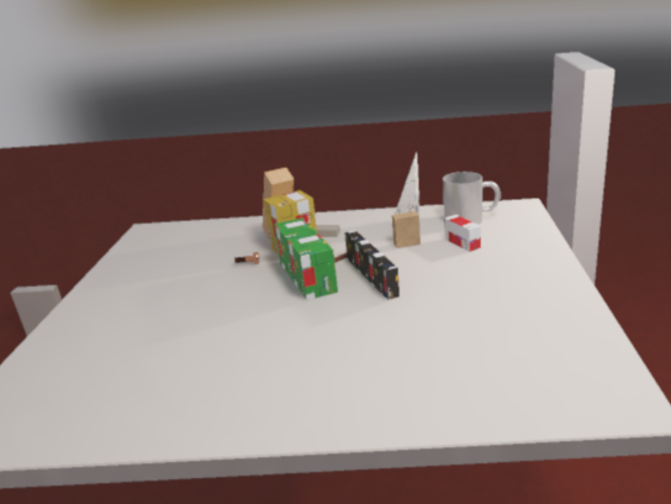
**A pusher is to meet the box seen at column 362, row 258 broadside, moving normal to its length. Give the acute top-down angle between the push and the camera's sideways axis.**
17 degrees

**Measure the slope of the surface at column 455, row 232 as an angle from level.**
90 degrees

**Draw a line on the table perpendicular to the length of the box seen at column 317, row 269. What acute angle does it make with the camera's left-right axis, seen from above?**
17 degrees

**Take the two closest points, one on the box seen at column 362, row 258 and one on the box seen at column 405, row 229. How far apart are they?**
3.0 inches

